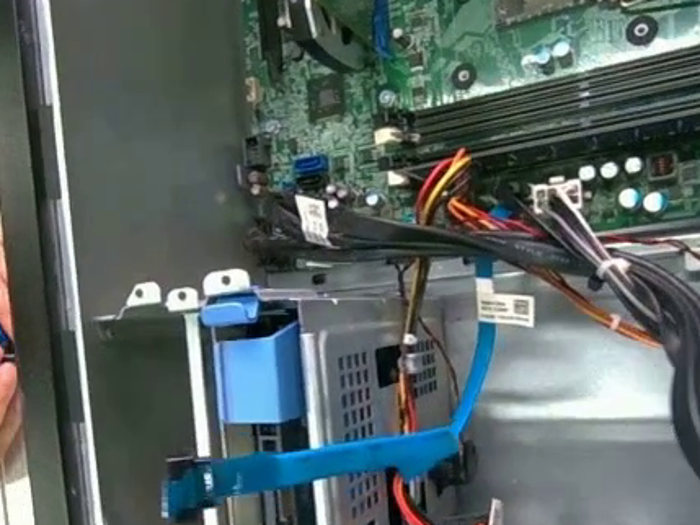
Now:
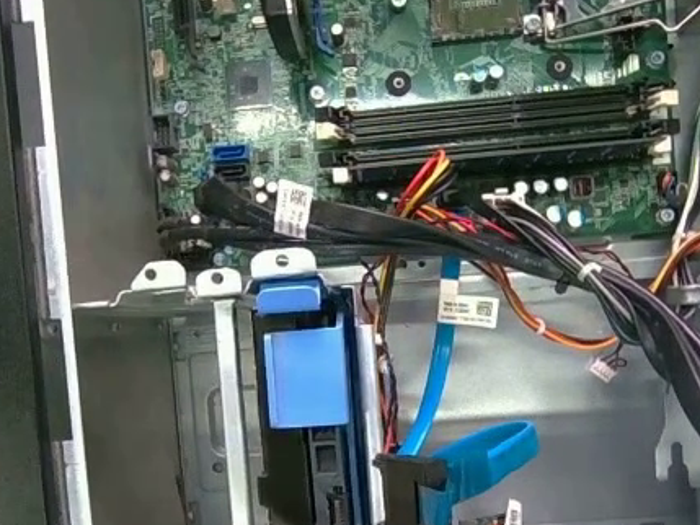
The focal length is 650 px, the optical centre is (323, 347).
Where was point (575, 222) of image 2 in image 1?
[653, 206]
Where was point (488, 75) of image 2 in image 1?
[552, 55]
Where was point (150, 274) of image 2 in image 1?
[139, 293]
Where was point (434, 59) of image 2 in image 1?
[501, 45]
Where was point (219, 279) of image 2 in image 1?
[183, 297]
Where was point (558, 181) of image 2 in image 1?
[631, 162]
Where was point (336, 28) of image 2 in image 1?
[397, 32]
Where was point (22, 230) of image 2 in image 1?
[45, 265]
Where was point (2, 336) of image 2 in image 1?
[35, 344]
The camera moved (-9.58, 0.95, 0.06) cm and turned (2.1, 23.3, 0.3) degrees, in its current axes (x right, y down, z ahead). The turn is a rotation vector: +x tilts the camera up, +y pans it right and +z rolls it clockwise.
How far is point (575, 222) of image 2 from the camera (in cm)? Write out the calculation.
Same point in image 1: (653, 206)
Lens distortion: small
With the camera's turn undone = (653, 206) rotated by (-2.1, -23.3, -0.3) degrees = (362, 244)
Shift in x = 362 − 575 = -213 px
Pixels from centre = 362 − 323 = 39 px
Depth = (focal length × move right − pixels from centre × move ahead) ÷ shift = (650 × (-9.58) − 39 × 0.06) ÷ (-213) = (-6227 − 2.34) ÷ (-213) = -6229.34 ÷ (-213) = 29.2 cm
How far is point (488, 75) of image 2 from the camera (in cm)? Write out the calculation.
Same point in image 1: (552, 55)
Lens distortion: small
With the camera's turn undone = (552, 55) rotated by (-2.1, -23.3, -0.3) degrees = (276, 98)
Shift in x = 276 − 488 = -212 px
Pixels from centre = 276 − 323 = -47 px
Depth = (focal length × move right − pixels from centre × move ahead) ÷ shift = (650 × (-9.58) − (-47) × 0.06) ÷ (-212) = (-6227 − (-2.82)) ÷ (-212) = -6224.18 ÷ (-212) = 29.4 cm
